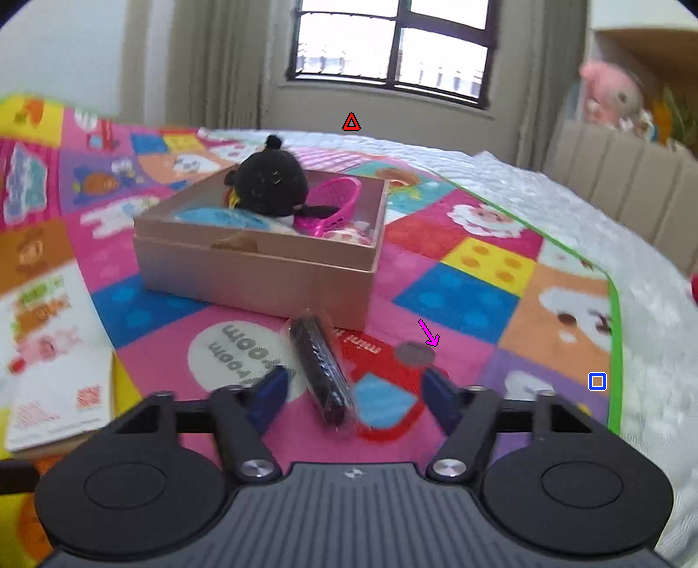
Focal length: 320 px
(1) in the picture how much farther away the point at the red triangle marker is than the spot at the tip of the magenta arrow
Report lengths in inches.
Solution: About 68.1 inches.
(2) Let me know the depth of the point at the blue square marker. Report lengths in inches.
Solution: Close to 7.7 inches.
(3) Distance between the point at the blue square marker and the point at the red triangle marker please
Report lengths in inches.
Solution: Somewhere around 85.0 inches.
